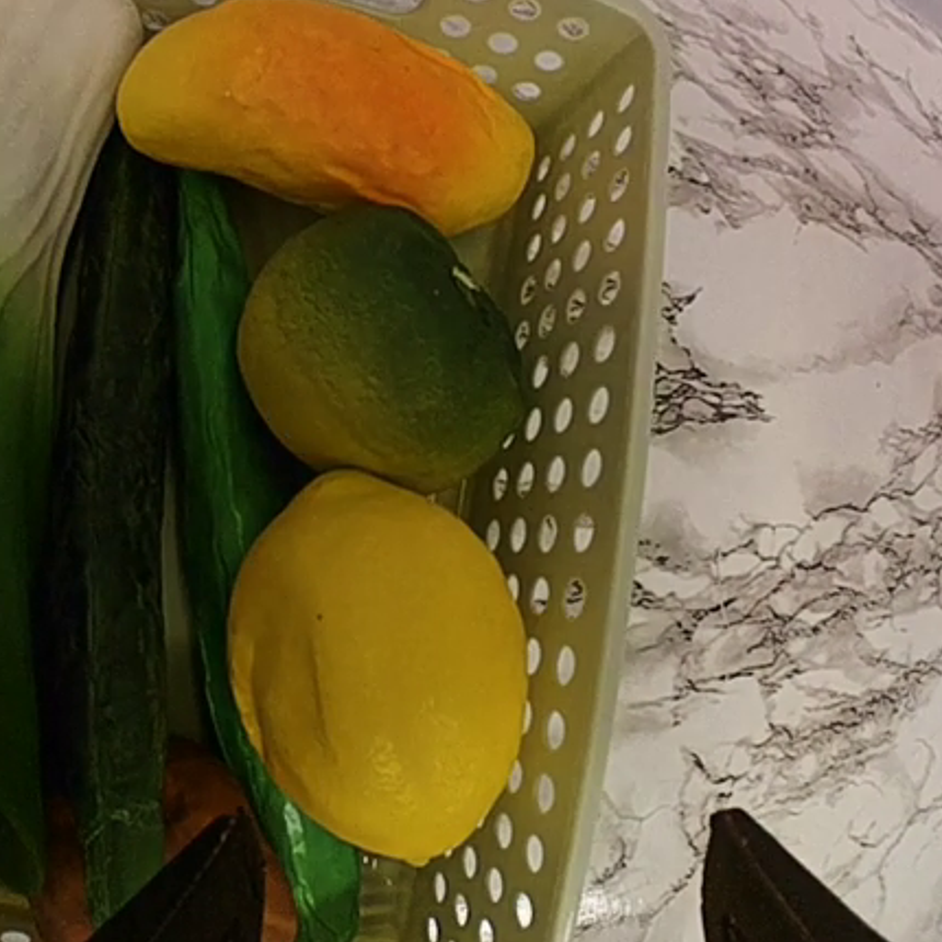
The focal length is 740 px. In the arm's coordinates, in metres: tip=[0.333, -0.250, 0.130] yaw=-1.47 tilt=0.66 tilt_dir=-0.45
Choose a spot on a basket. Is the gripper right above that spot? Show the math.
Basket: pixel (570, 49)
Going straight down, the gripper lands at: (395, 772)
Offset right in the picture ≈ 0.055 m
Offset up in the picture ≈ 0.183 m
Picture right, in the arm's axes = (cos(yaw), sin(yaw)) = (cos(-1.47), sin(-1.47)) = (0.101, -0.995)
Picture up, in the arm's axes = (-sin(yaw), cos(yaw)) = (0.995, 0.101)
Move = offset right × picture right + offset up × picture up = 0.055 × (0.101, -0.995) + 0.183 × (0.995, 0.101) = (0.188, -0.036) m
Target = tip + move = (0.333, -0.250) + (0.188, -0.036) = (0.521, -0.286) m
Length of the move = √(0.188² + (-0.036)²) = 0.191 m
Lined up (within 0.02 m)? 0.191 ≥ 0.02, so no
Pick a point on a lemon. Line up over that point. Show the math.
Lemon: pixel (375, 629)
Going straight down, the gripper lands at: (395, 772)
Offset right in the picture ≈ -0.002 m
Offset up in the picture ≈ 0.028 m
Picture right, in the arm's axes = (cos(yaw), sin(yaw)) = (cos(-1.47), sin(-1.47)) = (0.101, -0.995)
Picture up, in the arm's axes = (-sin(yaw), cos(yaw)) = (0.995, 0.101)
Move = offset right × picture right + offset up × picture up = -0.002 × (0.101, -0.995) + 0.028 × (0.995, 0.101) = (0.028, 0.005) m
Target = tip + move = (0.333, -0.250) + (0.028, 0.005) = (0.361, -0.245) m
Length of the move = √(0.028² + 0.005²) = 0.028 m
Lined up already (within 0.02 m)? 0.028 ≥ 0.02, so no
